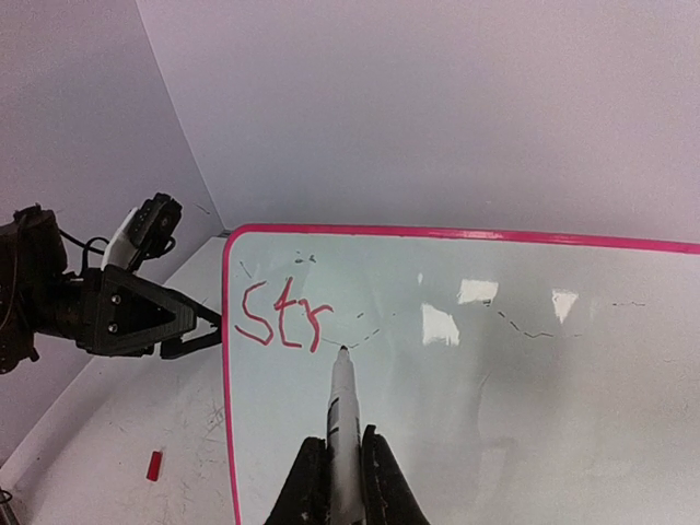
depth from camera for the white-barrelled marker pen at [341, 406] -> approximately 10.7 centimetres
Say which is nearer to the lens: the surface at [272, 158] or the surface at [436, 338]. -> the surface at [436, 338]
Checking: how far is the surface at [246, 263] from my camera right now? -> approximately 24.4 centimetres
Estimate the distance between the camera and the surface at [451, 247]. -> approximately 19.8 centimetres
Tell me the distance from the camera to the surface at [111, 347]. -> approximately 22.7 centimetres
